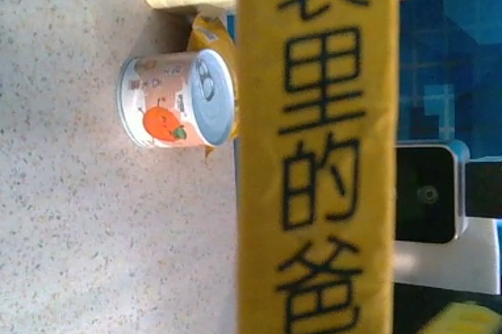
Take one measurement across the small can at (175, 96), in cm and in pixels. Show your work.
Actual span ≈ 7.0 cm
Endpoints: (174, 52), (177, 146)
Apparent span = √((177 − 174)² + (146 − 52)²) = 94 px
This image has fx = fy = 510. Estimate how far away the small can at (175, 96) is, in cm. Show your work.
Depth = focal length × actual span ÷ apparent span = 510 × 7.0 ÷ 94 = 38.0 cm
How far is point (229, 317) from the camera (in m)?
0.569
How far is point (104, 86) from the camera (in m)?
0.370
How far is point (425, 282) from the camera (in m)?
0.216
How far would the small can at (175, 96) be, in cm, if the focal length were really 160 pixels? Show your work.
Depth = focal length × actual span ÷ apparent span = 160 × 7.0 ÷ 94 = 11.9 cm
